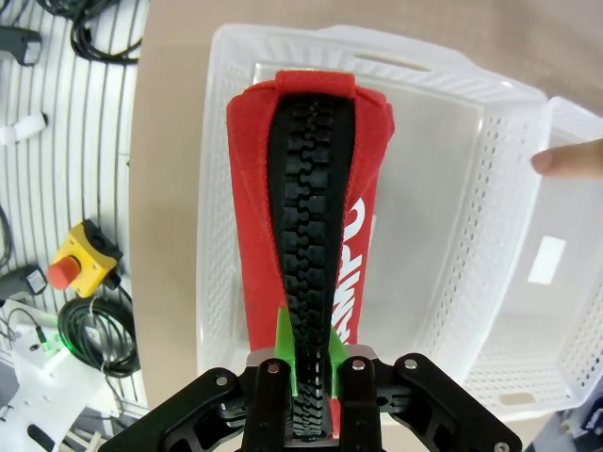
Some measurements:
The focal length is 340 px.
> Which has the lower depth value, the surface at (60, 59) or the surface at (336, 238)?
Closer: the surface at (336, 238)
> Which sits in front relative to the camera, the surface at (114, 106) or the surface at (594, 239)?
The surface at (594, 239) is the nearer one.
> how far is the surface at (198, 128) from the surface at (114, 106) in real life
Estimated: 216 mm.
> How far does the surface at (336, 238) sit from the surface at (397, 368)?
Around 47 mm.
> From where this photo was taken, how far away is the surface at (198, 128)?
The depth is 257 mm.
